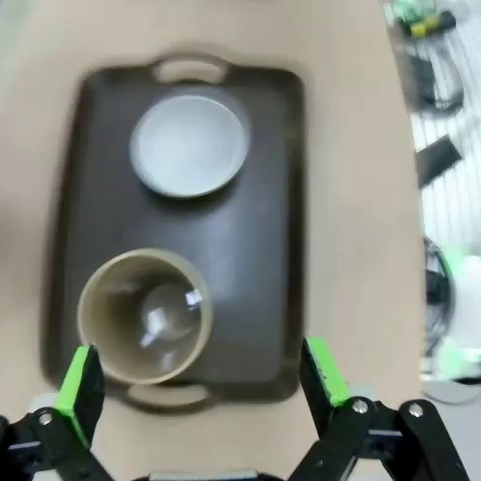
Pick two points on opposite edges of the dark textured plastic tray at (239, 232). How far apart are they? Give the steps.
Actual size ≈ 28.6 cm
Edges: (54, 218), (304, 235)
Size in the image = √((304 − 54)² + (235 − 218)²) = 251 px
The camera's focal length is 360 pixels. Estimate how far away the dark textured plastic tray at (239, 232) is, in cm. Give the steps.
Distance from the camera = focal length × actual size ÷ size in the image = 360 × 28.6 ÷ 251 = 41.0 cm
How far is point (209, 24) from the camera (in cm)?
45.8
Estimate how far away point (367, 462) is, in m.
0.376
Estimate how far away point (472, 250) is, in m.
0.552
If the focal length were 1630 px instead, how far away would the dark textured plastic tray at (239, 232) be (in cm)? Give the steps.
Distance from the camera = focal length × actual size ÷ size in the image = 1630 × 28.6 ÷ 251 = 185.7 cm
